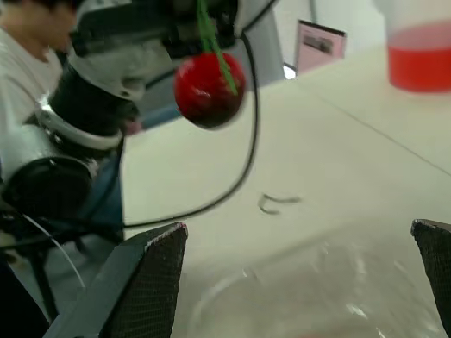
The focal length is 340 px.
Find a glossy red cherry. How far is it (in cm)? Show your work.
Position in the image: (207, 101)
Edge pixels: (209, 53), (209, 128)
Size in the image = 128 - 53 = 75 px
Physical size ≈ 3.3 cm
Depth = focal length · physical size / size in the image = 340 · 3.3 / 75 = 15.0 cm
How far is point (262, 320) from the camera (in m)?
0.301
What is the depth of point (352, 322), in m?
0.280
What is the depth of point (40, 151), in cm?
27.2
